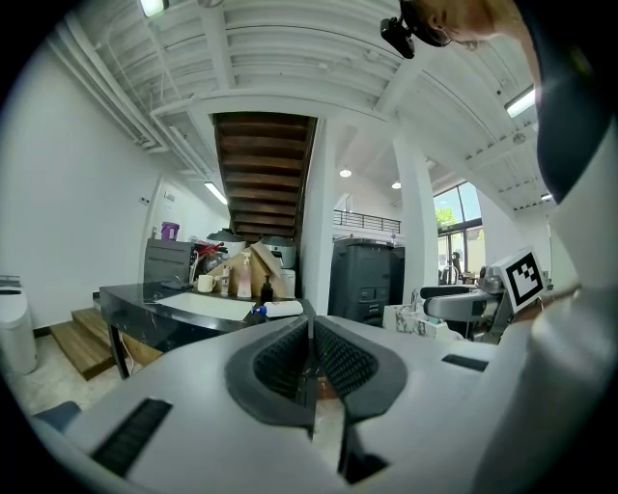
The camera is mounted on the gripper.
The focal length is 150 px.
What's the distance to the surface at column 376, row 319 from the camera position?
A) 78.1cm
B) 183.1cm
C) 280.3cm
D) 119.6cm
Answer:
D
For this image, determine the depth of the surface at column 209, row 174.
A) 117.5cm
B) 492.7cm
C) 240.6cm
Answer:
C
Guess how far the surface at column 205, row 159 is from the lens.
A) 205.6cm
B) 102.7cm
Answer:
A
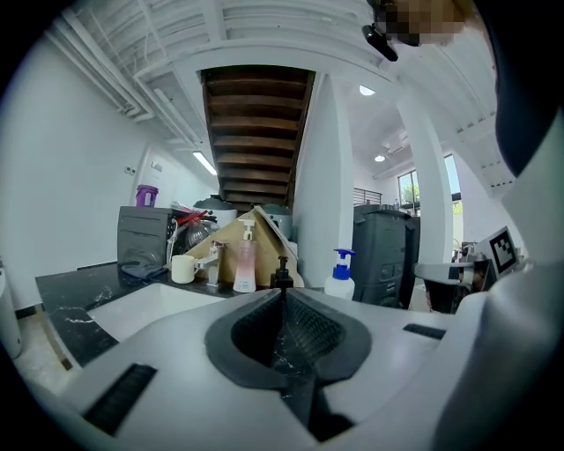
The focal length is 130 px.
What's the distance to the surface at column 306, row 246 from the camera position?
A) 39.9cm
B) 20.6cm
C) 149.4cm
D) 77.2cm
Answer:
C
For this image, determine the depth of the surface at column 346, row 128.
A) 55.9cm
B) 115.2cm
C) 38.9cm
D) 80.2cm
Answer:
D
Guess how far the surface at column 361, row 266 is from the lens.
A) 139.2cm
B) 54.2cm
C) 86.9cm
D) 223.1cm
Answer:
C
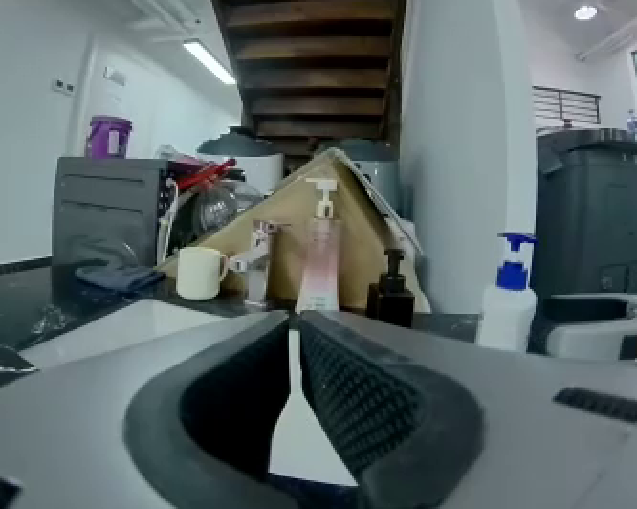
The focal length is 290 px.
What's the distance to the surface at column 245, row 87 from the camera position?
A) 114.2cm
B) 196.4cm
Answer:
B
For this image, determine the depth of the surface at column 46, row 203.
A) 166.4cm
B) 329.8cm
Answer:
A
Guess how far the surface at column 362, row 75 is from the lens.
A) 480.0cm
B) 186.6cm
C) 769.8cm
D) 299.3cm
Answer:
B
